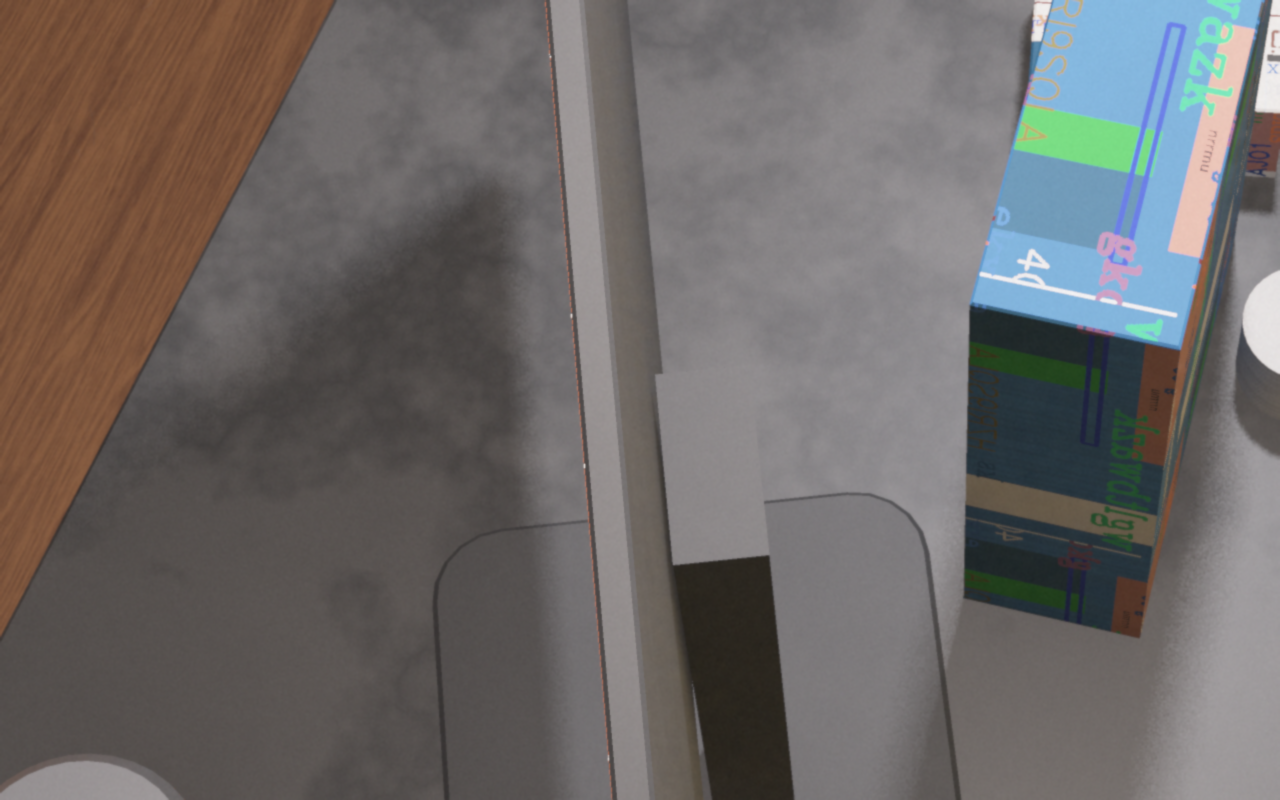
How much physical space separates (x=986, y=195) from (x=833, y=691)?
201 millimetres

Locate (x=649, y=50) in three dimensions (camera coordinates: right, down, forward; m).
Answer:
(0.004, -0.129, 1.316)

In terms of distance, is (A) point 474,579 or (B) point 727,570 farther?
(A) point 474,579

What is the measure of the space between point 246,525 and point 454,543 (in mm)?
74

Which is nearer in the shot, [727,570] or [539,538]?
[727,570]

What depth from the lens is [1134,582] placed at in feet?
3.807

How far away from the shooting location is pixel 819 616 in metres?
1.203

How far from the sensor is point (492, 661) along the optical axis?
47.44 inches

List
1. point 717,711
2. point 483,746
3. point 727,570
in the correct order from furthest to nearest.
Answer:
point 483,746, point 717,711, point 727,570

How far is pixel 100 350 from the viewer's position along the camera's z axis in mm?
2106

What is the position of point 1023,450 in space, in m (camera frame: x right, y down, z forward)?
(0.117, 0.015, 1.094)

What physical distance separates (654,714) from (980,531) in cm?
45.8

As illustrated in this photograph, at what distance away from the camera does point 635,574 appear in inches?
27.21

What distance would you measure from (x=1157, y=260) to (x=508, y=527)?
0.996 ft

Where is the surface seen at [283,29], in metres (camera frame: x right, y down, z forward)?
(-0.219, -0.227, 2.193)

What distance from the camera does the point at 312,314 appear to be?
1.279 meters

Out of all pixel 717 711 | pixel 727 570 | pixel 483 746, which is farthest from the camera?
pixel 483 746

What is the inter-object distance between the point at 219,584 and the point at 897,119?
0.973 feet

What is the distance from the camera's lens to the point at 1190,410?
120.1 cm

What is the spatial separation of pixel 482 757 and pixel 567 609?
2.34 inches

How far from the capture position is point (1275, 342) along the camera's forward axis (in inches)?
47.59

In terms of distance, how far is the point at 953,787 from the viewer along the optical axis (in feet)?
3.851

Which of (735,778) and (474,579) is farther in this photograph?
(474,579)
